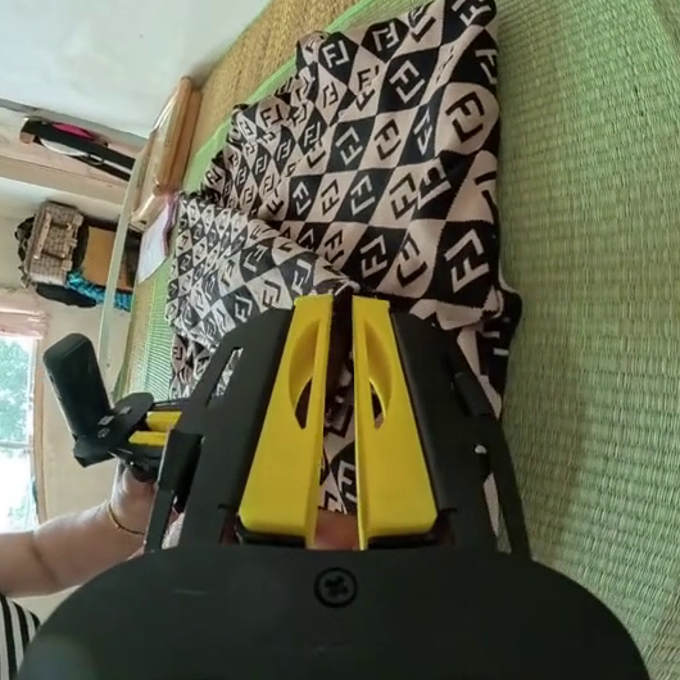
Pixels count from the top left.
Of the two, the spot at 216,57 and the spot at 566,154, the farther is the spot at 216,57.
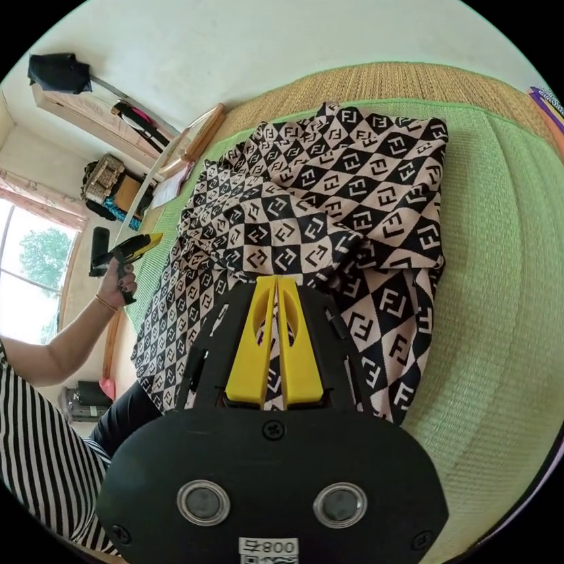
Of the two, the spot at 420,413 and the spot at 292,205, the farther is the spot at 292,205.
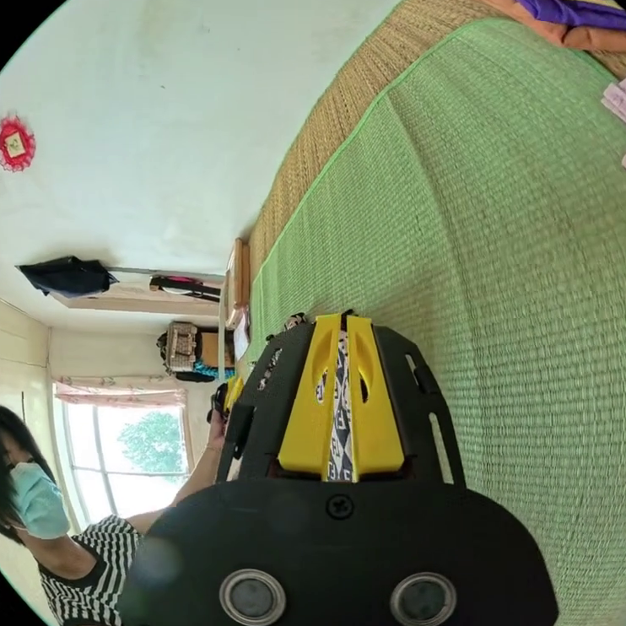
Of the two, the spot at 137,410 and the spot at 220,194, the farther is the spot at 137,410.
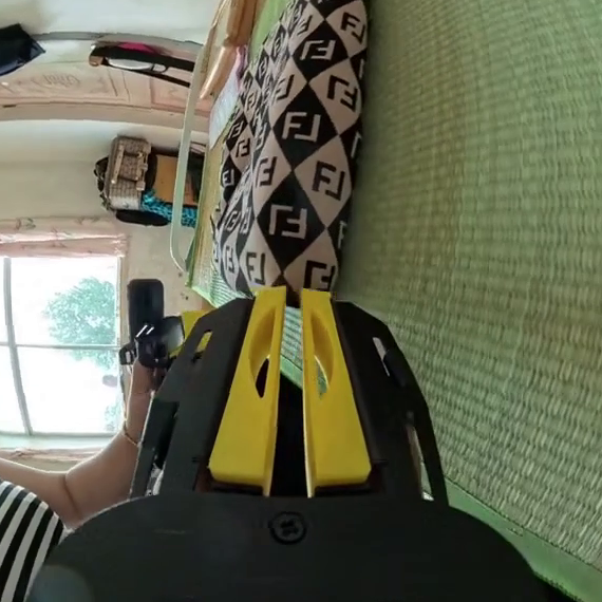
Of the two, the spot at 109,350 and the spot at 115,120, the farther is the spot at 109,350.
